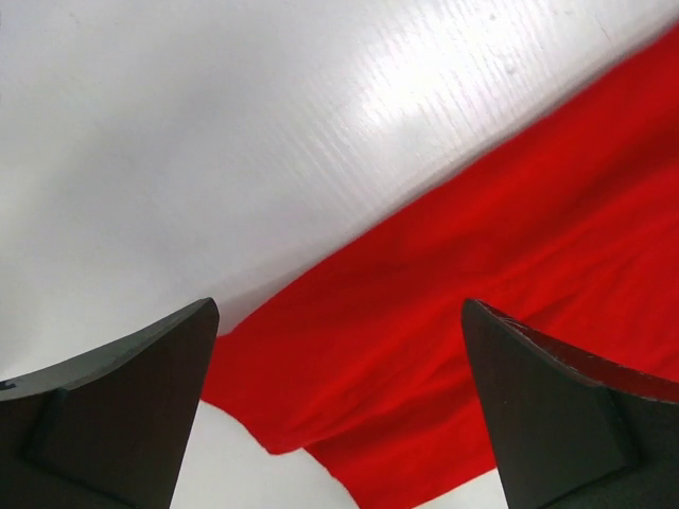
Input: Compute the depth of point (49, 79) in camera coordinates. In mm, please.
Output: About 179 mm.
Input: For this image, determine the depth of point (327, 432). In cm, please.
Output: Its depth is about 22.8 cm.
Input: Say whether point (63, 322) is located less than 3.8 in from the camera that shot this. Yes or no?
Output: No
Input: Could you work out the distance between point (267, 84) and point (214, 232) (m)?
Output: Looks like 0.075 m.
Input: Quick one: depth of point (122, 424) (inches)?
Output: Close to 3.4 in.
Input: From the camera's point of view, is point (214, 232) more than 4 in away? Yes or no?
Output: Yes
